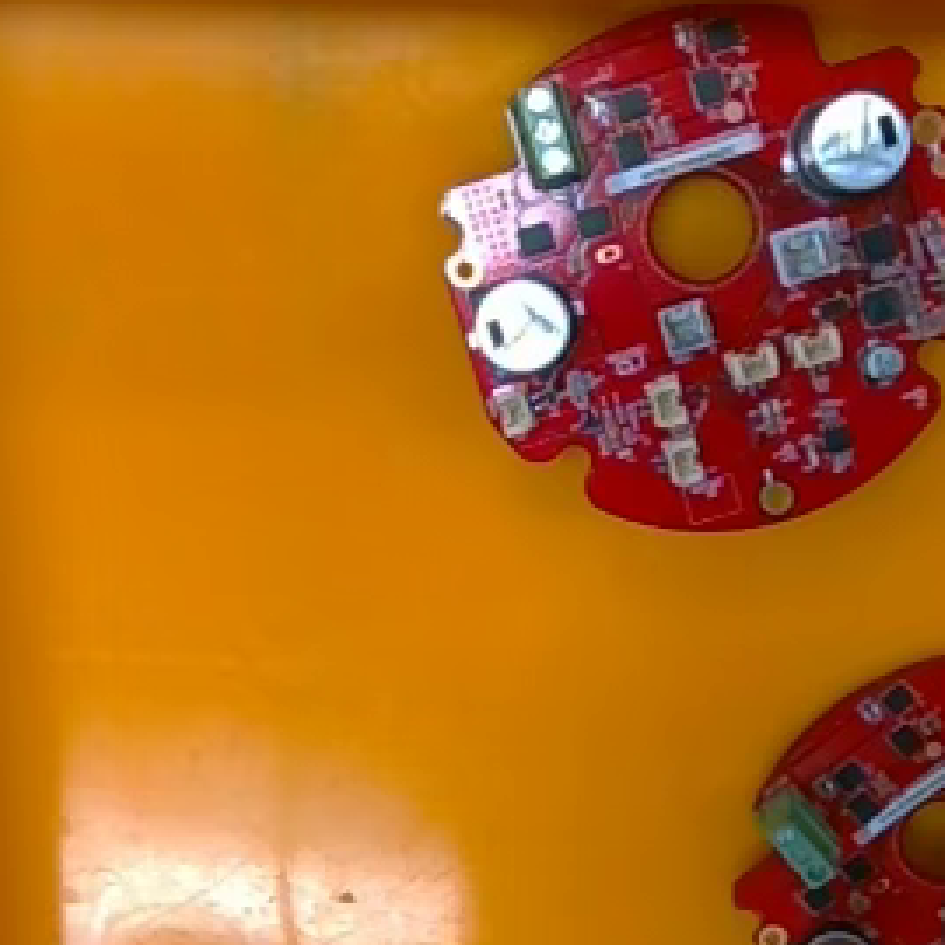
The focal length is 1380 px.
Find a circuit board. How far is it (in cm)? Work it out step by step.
Pixel: (862, 218)
Edges: (652, 18), (781, 520)
Size in pixels = √((781 − 652)² + (520 − 18)²) = 518 px
Actual size ≈ 9.0 cm
Distance from the camera = focal length × actual size / size in pixels = 1380 × 9.0 / 518 = 24.0 cm
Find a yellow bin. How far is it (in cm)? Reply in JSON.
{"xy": [120, 582], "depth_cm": 27.5}
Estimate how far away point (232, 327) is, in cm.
25.7
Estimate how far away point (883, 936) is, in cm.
28.9
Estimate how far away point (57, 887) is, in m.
0.301
